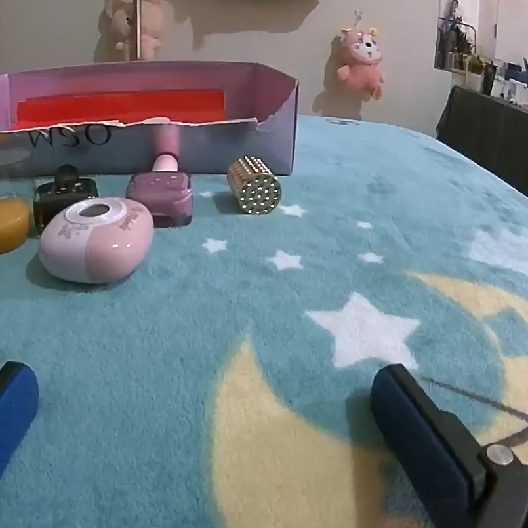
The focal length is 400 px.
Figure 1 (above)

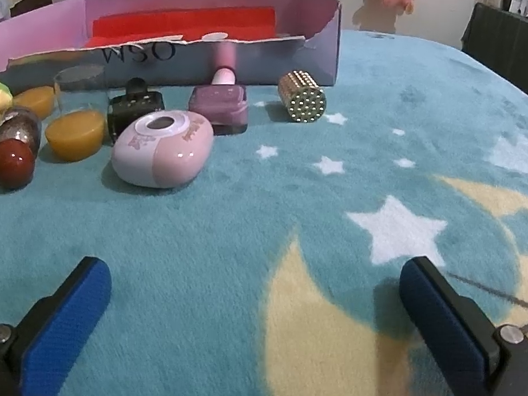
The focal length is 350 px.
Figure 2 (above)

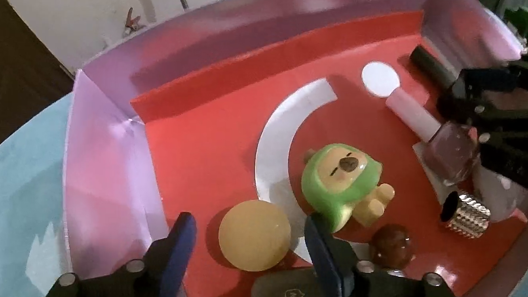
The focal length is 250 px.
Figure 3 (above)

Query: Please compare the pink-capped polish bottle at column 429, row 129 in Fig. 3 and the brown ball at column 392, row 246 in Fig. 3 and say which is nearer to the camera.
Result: the brown ball
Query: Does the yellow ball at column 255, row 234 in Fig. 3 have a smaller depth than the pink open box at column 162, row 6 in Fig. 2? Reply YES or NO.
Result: YES
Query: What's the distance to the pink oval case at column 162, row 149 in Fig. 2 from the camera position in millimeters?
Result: 149mm
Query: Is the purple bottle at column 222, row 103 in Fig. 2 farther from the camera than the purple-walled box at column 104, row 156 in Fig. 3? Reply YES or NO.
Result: YES
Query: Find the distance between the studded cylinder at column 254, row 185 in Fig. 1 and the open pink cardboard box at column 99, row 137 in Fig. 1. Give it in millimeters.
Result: 112mm
